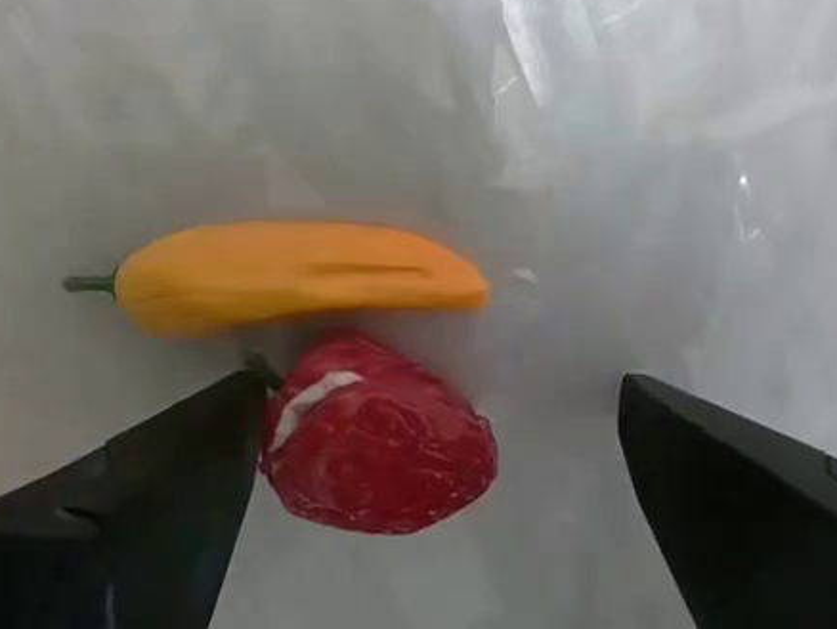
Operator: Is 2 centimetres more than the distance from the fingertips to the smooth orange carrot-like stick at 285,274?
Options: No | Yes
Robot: No
